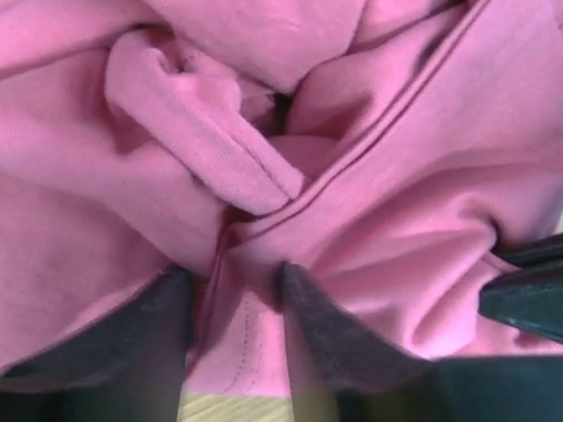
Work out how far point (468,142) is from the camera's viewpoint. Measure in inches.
about 6 inches
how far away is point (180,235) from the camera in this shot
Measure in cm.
about 13 centimetres
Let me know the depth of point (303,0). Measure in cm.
about 11 centimetres
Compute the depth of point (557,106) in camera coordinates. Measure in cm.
about 16 centimetres
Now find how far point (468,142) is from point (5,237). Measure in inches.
about 5 inches
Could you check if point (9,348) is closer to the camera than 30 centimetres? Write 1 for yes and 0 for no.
1
